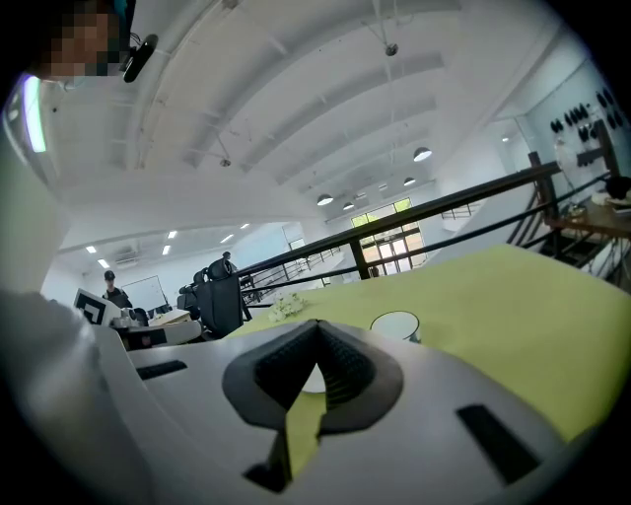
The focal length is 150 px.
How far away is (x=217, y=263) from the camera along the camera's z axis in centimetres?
100.3

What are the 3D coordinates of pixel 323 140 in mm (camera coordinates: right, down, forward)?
(166, -2917, 3408)

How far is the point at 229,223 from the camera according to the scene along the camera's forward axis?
10.511 feet

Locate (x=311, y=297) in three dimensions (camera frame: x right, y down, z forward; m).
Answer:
(-0.033, 0.235, 0.731)

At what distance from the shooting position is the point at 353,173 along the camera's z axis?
4.981 meters

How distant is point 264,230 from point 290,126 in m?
3.637

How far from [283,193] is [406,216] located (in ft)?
15.930

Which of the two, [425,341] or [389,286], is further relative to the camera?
[389,286]

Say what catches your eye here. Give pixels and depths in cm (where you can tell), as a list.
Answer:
- white bowl [315, 380]: 23.7 cm
- cup [395, 324]: 19.7 cm
- flowers [288, 306]: 57.3 cm
- table [532, 306]

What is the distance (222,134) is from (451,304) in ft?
12.191

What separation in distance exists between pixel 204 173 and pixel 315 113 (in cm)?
277.7

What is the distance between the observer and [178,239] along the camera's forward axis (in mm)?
3420

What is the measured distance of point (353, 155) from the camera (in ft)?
13.503

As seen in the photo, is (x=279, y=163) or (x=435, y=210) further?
(x=279, y=163)

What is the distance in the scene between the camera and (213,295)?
1098 mm

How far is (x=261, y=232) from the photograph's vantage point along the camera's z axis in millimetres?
5424

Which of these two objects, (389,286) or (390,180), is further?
(390,180)

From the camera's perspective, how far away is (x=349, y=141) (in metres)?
3.569
